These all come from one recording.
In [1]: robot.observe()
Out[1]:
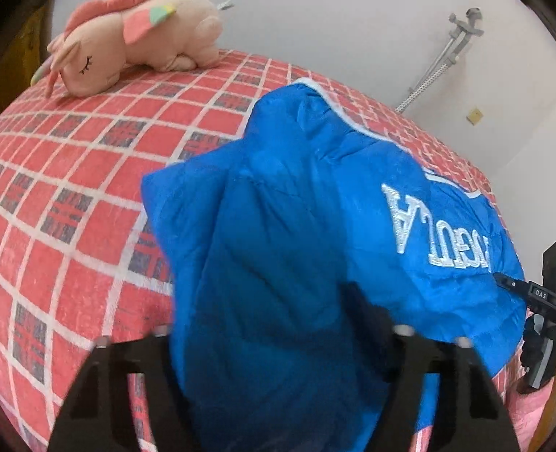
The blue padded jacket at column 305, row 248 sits 116 millimeters from the camera.
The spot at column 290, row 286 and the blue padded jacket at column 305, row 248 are 22 millimeters apart.
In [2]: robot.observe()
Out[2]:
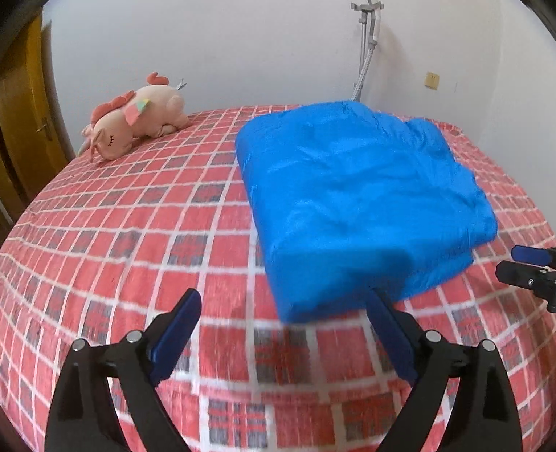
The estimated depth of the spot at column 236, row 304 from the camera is 179 millimeters.
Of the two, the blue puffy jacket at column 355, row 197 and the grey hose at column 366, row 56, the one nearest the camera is the blue puffy jacket.
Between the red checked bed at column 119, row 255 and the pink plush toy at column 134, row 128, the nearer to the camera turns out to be the red checked bed.
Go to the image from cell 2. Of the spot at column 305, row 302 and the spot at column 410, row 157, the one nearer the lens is the spot at column 305, row 302.
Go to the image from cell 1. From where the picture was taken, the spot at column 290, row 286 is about 106 millimeters away.
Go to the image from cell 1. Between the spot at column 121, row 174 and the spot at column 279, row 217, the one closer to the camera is the spot at column 279, row 217.
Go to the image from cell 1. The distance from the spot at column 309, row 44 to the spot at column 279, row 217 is 862 millimeters.
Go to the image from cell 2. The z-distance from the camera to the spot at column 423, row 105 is 902 millimeters.
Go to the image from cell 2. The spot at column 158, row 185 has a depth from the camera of 321 millimeters.
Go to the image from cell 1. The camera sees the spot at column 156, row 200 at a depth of 118 millimeters.
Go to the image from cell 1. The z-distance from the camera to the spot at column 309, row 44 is 628 millimeters.
